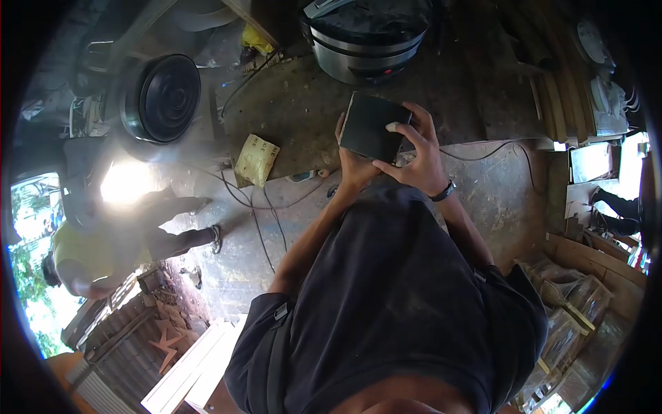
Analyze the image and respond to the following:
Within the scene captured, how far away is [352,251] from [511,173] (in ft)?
5.814

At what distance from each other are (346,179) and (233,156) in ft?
1.004

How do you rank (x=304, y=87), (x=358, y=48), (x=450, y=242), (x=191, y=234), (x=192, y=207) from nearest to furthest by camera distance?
1. (x=358, y=48)
2. (x=450, y=242)
3. (x=304, y=87)
4. (x=191, y=234)
5. (x=192, y=207)

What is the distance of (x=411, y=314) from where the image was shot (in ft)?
0.627

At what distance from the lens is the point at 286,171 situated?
19.81 inches

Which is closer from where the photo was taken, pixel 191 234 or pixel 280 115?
pixel 280 115

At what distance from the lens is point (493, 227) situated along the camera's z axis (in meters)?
1.382

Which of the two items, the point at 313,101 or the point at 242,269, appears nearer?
the point at 313,101

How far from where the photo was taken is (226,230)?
5.158 ft

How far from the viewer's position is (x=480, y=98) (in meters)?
0.408

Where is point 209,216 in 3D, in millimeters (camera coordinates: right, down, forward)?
(-1031, 101, 1562)

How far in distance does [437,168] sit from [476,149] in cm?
137.2

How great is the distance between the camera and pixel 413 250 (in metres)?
0.295

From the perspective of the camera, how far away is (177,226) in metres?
1.706

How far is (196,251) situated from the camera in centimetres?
165.8

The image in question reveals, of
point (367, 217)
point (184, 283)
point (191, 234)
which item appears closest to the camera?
point (367, 217)

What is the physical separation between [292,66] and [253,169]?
0.284m

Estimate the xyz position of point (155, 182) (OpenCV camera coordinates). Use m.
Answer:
(-2.100, -0.259, 1.862)

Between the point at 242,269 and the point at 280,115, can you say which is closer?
the point at 280,115

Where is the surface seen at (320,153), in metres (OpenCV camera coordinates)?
(-0.027, -0.118, 0.489)

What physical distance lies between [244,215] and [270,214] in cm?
23.7

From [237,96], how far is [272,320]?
20.56 inches

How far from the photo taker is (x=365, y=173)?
41.5 centimetres
